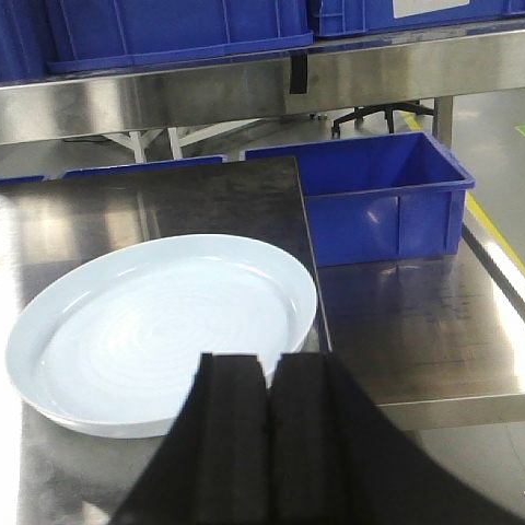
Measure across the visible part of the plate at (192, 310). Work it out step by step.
Physical size ≈ 17.8 cm
Opposite edges: (28, 402), (291, 256)
Apparent size = √((291 - 28)² + (402 - 256)²) = 301 px
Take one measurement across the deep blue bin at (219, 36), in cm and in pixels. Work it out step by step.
Physical size ≈ 31.5 cm
Opposite edges: (55, 36), (312, 36)
Apparent size = 312 - 55 = 257 px
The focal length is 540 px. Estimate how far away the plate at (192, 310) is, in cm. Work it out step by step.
Depth = focal length × physical size / apparent size = 540 × 17.8 / 301 = 31.9 cm
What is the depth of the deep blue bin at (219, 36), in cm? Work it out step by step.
Depth = focal length × physical size / apparent size = 540 × 31.5 / 257 = 66.2 cm
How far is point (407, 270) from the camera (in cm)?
116.1
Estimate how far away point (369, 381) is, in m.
0.87
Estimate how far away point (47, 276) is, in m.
0.42
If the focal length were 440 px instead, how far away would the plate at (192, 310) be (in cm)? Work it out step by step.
Depth = focal length × physical size / apparent size = 440 × 17.8 / 301 = 26.0 cm
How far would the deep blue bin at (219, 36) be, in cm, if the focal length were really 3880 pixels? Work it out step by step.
Depth = focal length × physical size / apparent size = 3880 × 31.5 / 257 = 475.6 cm
